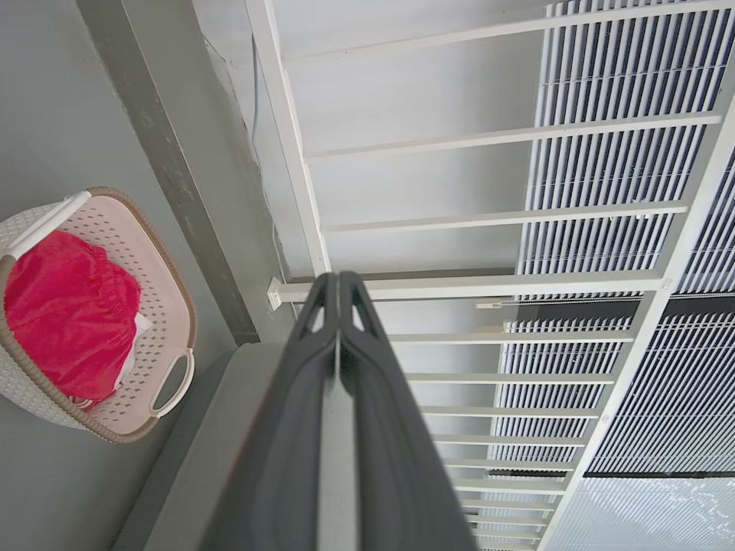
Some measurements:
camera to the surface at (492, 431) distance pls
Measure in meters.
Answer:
Depth: 1.424 meters.
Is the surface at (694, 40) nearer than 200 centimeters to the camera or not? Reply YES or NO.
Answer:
YES
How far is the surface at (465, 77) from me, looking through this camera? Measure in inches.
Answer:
The depth is 34.8 inches.
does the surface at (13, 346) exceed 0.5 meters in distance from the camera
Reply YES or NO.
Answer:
NO
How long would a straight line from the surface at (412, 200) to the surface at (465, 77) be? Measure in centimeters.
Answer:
Around 33.8 centimeters.
